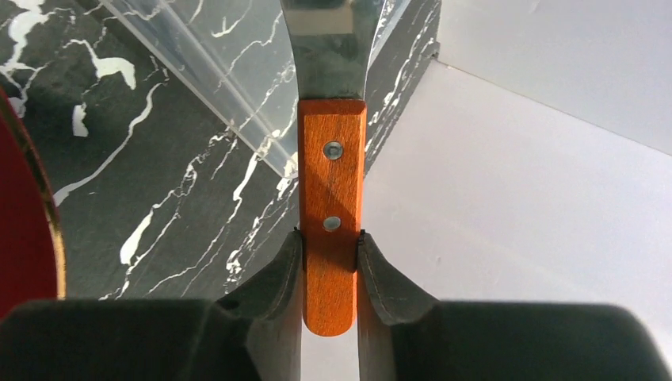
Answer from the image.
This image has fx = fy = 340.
### Where along the depth axis is the spot at pixel (76,37), counting from the camera, in m? Round it. Answer in a sentence.
It's roughly 0.10m from the lens.

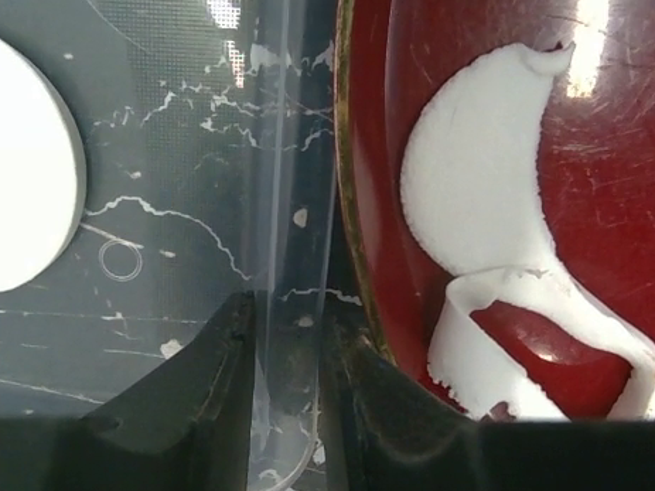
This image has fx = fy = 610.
### Where along the depth axis is the spot at pixel (0,392), counting from the camera, in m? Round it. Answer in a sentence.
It's roughly 0.16m from the lens.

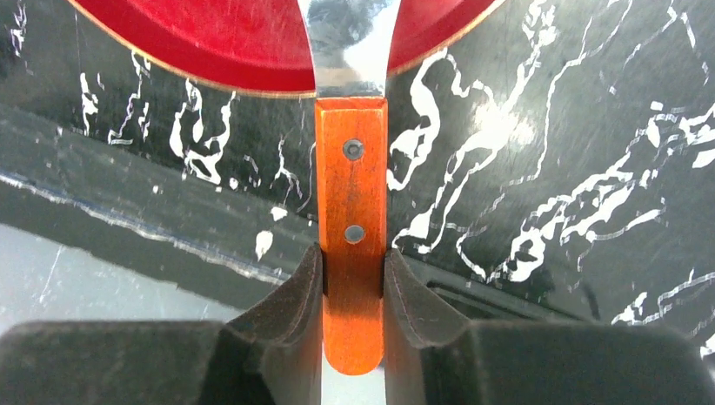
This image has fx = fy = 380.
### Where along the depth axis is the spot at pixel (17,125), counting from the camera, in m? Round it. Answer in a sentence.
It's roughly 0.28m from the lens.

